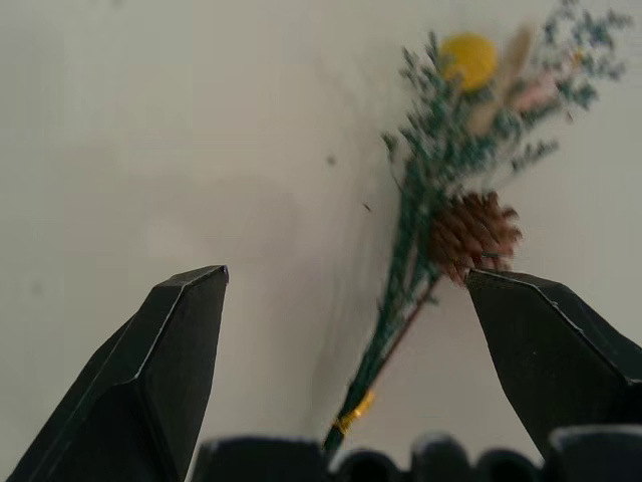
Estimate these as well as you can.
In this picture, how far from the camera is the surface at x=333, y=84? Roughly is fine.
8 in
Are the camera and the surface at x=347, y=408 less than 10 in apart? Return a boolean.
true
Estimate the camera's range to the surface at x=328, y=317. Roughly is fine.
7 in
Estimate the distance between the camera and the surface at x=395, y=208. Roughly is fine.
8 in
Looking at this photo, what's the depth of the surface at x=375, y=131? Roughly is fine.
8 in
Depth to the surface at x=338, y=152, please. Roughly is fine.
8 in
